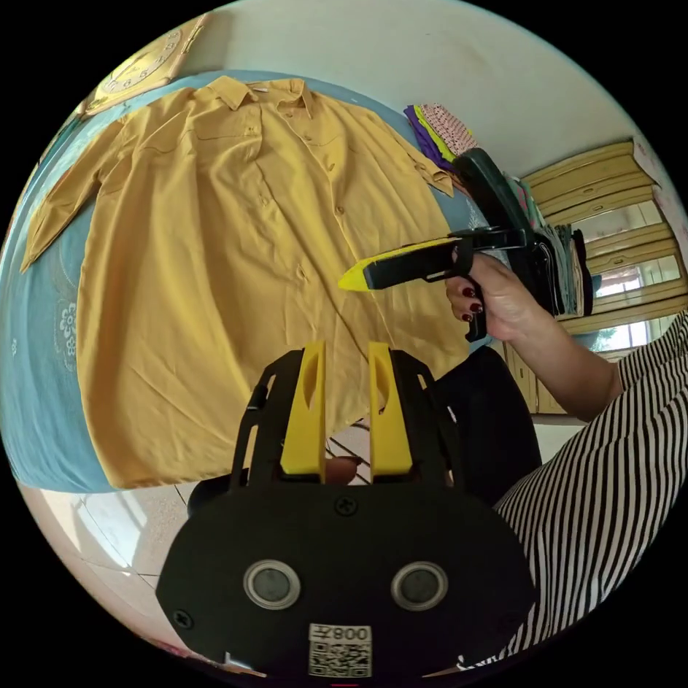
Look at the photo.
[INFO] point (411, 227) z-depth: 32.0 cm
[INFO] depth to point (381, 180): 31.2 cm
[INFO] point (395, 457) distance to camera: 6.2 cm
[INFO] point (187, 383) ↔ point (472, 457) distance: 47.9 cm
